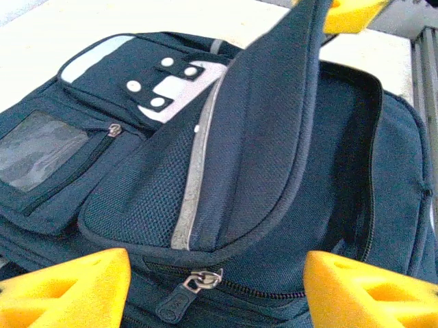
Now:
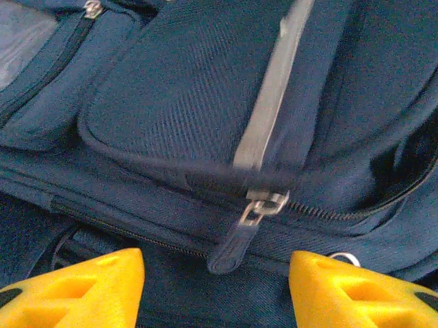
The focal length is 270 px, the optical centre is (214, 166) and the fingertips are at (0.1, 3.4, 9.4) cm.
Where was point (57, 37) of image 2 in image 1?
[86, 147]
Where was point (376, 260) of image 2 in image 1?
out of view
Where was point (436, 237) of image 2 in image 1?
out of view
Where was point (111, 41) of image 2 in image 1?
[122, 153]
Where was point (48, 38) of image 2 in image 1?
[79, 148]
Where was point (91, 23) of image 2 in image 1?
[111, 140]
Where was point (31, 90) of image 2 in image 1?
[57, 187]
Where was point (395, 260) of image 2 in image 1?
out of view
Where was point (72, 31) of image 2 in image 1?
[97, 144]
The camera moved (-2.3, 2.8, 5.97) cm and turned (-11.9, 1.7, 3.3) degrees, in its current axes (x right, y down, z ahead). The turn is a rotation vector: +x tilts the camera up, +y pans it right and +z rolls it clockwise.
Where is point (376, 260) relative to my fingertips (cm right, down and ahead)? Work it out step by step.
Match in image 1: out of view, so can't triangulate
Depth by eye ≈ 10.5 cm
Right of the camera = (x - centre x) × depth / focal length = (376 - 214) × 10.5 / 270 = 6.3 cm
Down from the camera = (y - centre y) × depth / focal length = (260 - 166) × 10.5 / 270 = 3.7 cm
From the fingertips = (right, down, depth) - fingertips = (6.3, 3.7, 10.5) - (0.1, 3.4, 9.4) = (6.2, 0.3, 1.1) cm
Between the fingers? no
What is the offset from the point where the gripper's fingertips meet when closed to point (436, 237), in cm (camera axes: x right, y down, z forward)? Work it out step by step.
Match in image 1: out of view, so can't triangulate
Depth by eye ≈ 10.6 cm
Right of the camera = (x - centre x) × depth / focal length = (436 - 214) × 10.6 / 270 = 8.7 cm
Down from the camera = (y - centre y) × depth / focal length = (237 - 166) × 10.6 / 270 = 2.8 cm
From the fingertips = (right, down, depth) - fingertips = (8.7, 2.8, 10.6) - (0.1, 3.4, 9.4) = (8.6, -0.6, 1.2) cm
Between the fingers? no
